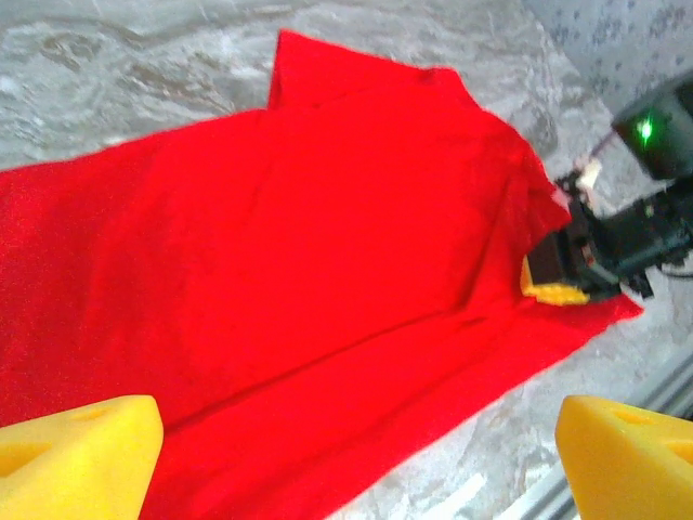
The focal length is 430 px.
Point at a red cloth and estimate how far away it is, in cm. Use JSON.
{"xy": [295, 270], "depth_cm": 38.6}
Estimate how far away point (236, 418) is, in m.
0.324
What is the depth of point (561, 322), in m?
0.444
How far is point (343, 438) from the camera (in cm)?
34.1
